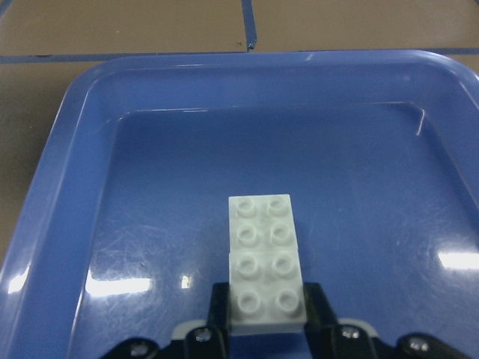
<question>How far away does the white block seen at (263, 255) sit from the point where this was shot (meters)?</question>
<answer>0.162 meters</answer>
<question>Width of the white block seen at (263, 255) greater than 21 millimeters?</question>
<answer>yes</answer>
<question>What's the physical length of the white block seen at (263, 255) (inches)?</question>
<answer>2.6 inches</answer>
